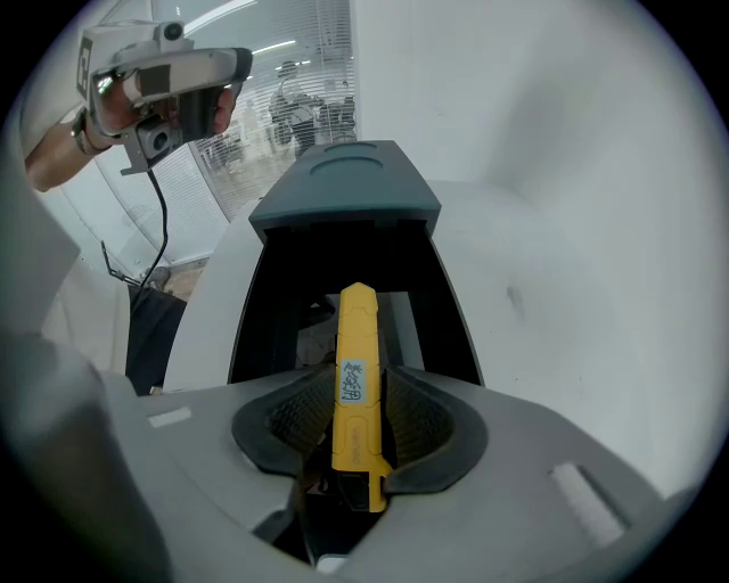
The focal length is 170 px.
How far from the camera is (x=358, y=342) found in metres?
0.103

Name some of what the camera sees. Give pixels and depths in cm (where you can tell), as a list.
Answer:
- white desk (570, 285)
- yellow plastic utility knife (355, 341): 10.3 cm
- open black rectangular box (273, 297)

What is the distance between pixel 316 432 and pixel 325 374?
1.33 inches

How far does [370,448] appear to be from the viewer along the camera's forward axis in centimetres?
7.5

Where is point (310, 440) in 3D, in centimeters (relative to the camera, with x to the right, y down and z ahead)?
(-3.0, 7.9, 7.1)

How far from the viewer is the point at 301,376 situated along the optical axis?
0.248 ft

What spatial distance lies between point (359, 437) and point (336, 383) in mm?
34

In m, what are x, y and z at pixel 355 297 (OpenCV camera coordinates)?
(-0.007, 0.005, 0.114)

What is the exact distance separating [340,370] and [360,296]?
0.049 m

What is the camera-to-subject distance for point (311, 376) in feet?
0.257

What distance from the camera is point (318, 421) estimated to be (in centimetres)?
7.9

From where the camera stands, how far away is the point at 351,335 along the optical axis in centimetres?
10.5

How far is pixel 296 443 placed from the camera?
6.1 cm

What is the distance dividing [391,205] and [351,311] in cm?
7.8

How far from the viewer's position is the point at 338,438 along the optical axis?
0.077m
